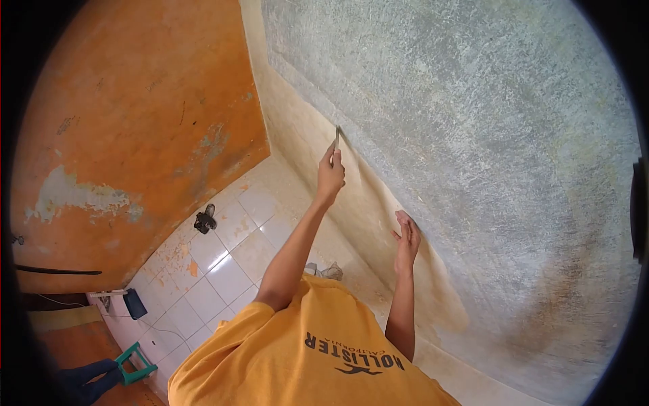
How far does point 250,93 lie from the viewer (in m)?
0.889

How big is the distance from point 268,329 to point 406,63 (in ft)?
1.494

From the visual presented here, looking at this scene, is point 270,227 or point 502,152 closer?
point 502,152

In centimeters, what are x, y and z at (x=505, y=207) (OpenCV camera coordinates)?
(27.9, -0.5, 24.1)

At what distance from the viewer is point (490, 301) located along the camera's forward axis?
0.385 m

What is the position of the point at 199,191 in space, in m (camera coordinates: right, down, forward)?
(-0.969, -0.144, 1.327)

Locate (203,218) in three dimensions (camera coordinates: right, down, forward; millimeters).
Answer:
(-1021, 66, 1466)

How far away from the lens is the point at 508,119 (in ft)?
0.539

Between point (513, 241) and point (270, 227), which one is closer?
point (513, 241)

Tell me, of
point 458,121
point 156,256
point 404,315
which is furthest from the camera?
point 156,256

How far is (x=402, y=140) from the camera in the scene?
1.225 feet

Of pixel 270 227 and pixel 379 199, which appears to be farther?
pixel 270 227

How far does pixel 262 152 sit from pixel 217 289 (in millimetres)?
1137

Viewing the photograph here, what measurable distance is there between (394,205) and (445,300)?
454 mm

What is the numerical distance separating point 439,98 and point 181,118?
0.972 meters

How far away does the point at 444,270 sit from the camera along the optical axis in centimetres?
54.0

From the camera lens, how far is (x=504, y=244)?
0.274 m

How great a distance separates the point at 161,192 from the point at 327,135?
106.0 centimetres

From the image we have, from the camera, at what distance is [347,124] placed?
50.0 centimetres

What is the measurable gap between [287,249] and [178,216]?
4.728 feet

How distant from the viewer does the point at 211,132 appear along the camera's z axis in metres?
0.925

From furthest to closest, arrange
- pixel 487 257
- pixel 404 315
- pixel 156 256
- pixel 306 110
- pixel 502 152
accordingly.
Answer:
pixel 156 256 > pixel 306 110 > pixel 404 315 > pixel 487 257 > pixel 502 152

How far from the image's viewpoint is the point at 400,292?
0.458m
